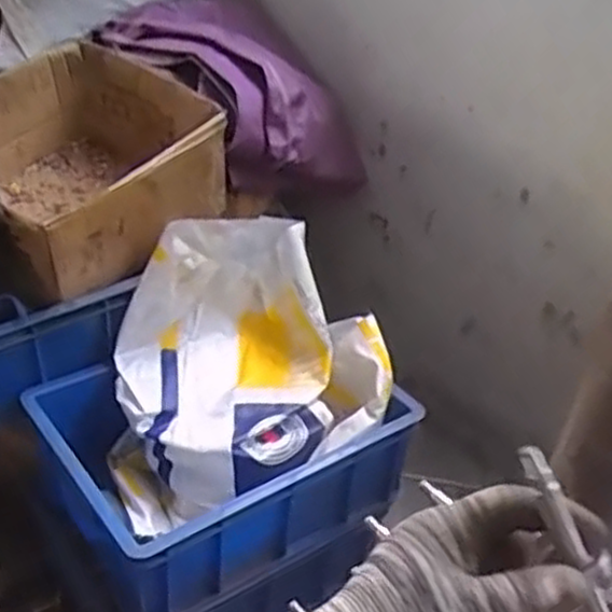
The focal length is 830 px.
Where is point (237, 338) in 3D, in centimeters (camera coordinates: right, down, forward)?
(-8.8, 4.3, 105.4)

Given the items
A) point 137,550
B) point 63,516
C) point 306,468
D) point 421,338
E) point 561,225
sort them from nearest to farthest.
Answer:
point 137,550 < point 306,468 < point 63,516 < point 561,225 < point 421,338

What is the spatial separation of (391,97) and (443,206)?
0.594 feet

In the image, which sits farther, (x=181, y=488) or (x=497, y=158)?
(x=497, y=158)

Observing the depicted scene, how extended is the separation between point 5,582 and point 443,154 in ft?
2.819

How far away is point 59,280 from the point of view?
95.5cm

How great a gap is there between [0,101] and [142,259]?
28.4 cm

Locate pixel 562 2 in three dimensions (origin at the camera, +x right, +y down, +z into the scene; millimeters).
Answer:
(314, -371, 1088)

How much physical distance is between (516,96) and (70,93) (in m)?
0.601

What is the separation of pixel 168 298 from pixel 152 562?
330 mm

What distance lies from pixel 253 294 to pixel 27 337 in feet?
0.975

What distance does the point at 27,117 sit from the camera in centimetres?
109.8

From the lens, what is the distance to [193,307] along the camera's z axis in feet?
3.355

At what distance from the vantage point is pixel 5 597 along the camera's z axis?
99.1 cm

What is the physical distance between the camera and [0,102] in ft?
3.477

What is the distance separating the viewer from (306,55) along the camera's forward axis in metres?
1.335

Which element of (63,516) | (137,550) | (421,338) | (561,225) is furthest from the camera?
(421,338)

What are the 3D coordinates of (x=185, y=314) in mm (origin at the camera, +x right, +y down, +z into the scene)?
(-149, 11, 1021)

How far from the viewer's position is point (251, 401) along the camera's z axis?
989mm

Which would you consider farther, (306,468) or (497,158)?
(497,158)

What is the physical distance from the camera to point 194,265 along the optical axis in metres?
0.999

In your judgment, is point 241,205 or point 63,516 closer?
point 63,516

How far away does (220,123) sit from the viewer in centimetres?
100.9
